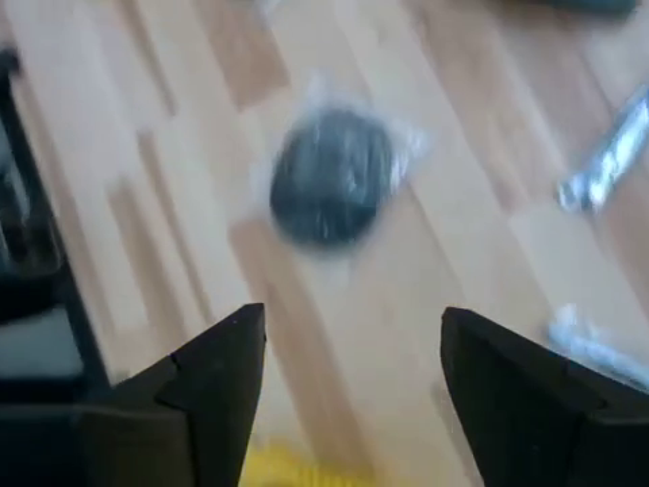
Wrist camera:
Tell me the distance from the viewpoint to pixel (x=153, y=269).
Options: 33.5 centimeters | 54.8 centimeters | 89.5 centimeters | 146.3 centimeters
33.5 centimeters
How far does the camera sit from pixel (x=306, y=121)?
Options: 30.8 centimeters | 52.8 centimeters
30.8 centimeters
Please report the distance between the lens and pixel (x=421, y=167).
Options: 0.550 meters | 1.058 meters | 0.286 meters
0.286 meters
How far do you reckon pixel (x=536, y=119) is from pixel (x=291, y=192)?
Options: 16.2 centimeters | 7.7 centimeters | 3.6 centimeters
16.2 centimeters
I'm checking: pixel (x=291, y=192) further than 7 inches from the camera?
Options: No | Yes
Yes
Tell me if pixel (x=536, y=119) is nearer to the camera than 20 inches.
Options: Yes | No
Yes
